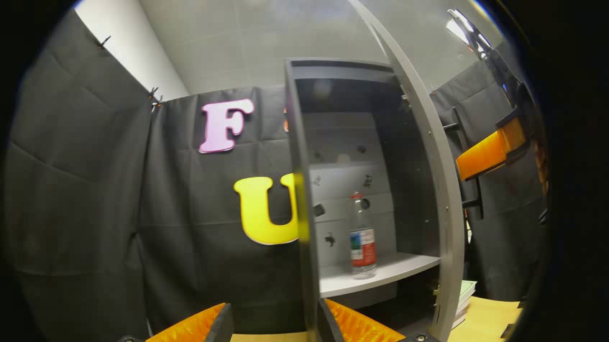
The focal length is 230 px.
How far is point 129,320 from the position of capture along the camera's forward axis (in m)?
0.538

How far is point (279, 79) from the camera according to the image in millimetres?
2732

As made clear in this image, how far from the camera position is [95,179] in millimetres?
670

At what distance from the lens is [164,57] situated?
6.503 ft

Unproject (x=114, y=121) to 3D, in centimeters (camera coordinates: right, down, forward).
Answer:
(-95.4, -32.9, 85.0)

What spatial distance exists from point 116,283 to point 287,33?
269.3 cm

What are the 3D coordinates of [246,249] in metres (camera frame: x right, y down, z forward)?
(-0.222, 0.351, 0.828)

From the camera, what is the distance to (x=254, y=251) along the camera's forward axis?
82.8 centimetres

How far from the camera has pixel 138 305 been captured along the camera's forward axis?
63.8cm

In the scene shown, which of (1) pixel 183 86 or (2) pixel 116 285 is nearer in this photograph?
(2) pixel 116 285

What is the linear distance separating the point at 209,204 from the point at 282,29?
2.151 m

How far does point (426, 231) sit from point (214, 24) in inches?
101.22

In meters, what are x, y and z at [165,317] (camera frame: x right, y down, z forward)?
(-0.609, 0.746, 0.683)

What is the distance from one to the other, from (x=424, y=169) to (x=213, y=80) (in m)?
2.889

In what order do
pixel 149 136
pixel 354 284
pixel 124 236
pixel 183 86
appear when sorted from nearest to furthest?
pixel 354 284 < pixel 124 236 < pixel 149 136 < pixel 183 86

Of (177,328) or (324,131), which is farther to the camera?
(324,131)

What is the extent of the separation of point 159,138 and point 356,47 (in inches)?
90.62

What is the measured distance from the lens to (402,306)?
59.3 centimetres

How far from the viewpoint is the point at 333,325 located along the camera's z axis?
0.352ft

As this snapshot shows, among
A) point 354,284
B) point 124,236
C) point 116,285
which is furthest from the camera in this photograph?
point 124,236

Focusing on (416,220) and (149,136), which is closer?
(416,220)

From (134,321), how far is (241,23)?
109.07 inches

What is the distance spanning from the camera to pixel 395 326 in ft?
1.547
